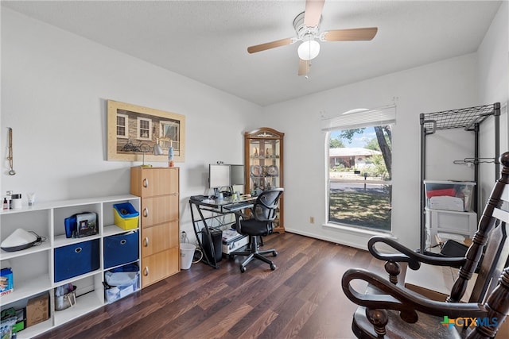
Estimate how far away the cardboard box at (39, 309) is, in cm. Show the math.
Endpoints: (48, 292), (26, 327)
Real size ≈ 33.2 cm
Size in the image = √((48 − 26)² + (327 − 292)²) = 41 px
Focal length ≈ 200 px
Depth = focal length × real size / size in the image = 200 × 33.2 / 41 = 162.0 cm
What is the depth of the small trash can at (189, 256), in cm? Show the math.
Endpoints: (187, 243), (187, 269)
Real size ≈ 32.8 cm
Size in the image = 269 − 243 = 26 px
Depth = focal length × real size / size in the image = 200 × 32.8 / 26 = 252.3 cm
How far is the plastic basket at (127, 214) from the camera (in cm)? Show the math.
Endpoints: (126, 202), (126, 230)
Real size ≈ 29.2 cm
Size in the image = 230 − 202 = 28 px
Depth = focal length × real size / size in the image = 200 × 29.2 / 28 = 208.6 cm
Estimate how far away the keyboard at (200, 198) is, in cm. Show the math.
Endpoints: (190, 198), (208, 198)
Real size ≈ 26.6 cm
Size in the image = 208 − 190 = 18 px
Depth = focal length × real size / size in the image = 200 × 26.6 / 18 = 295.6 cm
